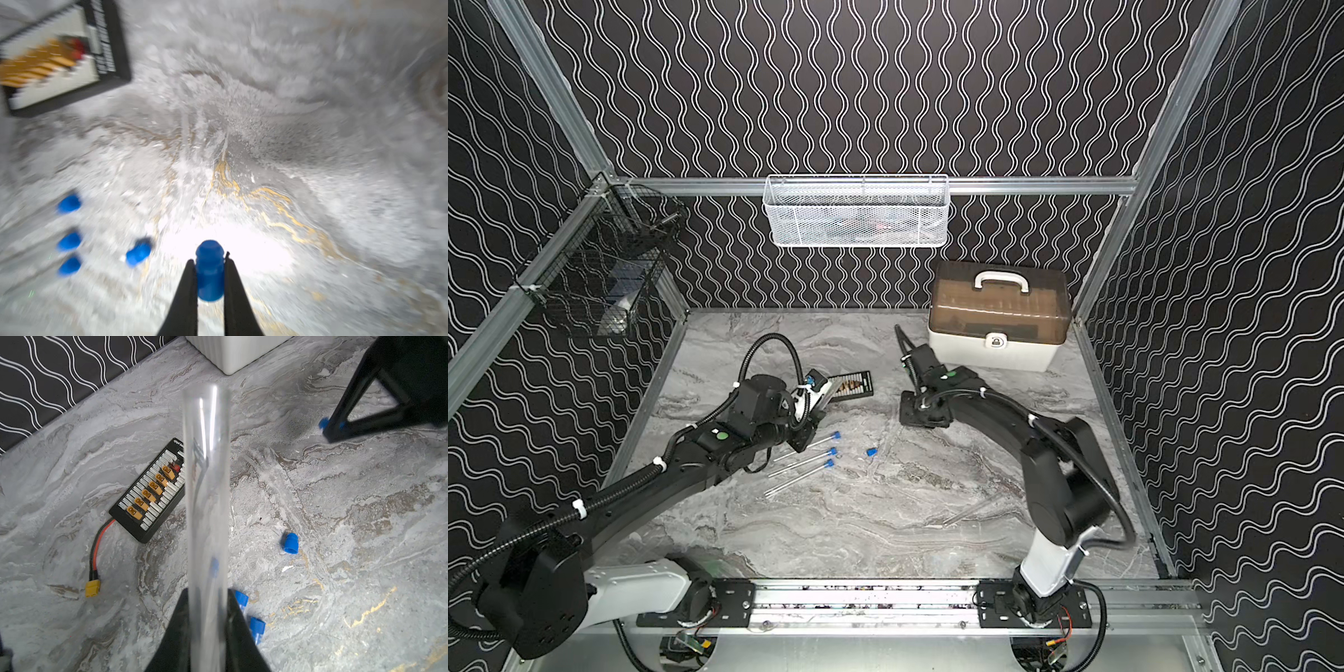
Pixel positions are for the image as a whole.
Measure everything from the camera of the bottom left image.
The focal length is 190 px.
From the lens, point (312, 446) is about 28.9 cm away.
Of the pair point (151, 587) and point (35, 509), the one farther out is point (35, 509).
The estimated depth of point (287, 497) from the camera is 26.4 cm.
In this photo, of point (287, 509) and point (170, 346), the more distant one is point (170, 346).
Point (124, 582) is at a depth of 23.5 cm.
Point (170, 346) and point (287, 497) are 41.0 cm apart.
